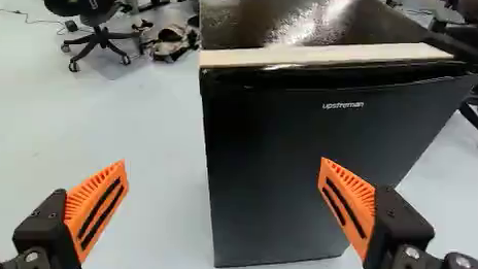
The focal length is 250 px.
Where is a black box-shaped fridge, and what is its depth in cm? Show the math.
Position in the image: (296, 153)
Opposite edges: (204, 132), (452, 113)
Size in the image = √((452 − 204)² + (132 − 113)²) = 249 px
Physical size ≈ 45.7 cm
Depth = focal length × physical size ÷ size in the image = 250 × 45.7 ÷ 249 = 45.9 cm
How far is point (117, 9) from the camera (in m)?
1.858
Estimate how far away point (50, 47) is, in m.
2.271
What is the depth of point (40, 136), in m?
1.375
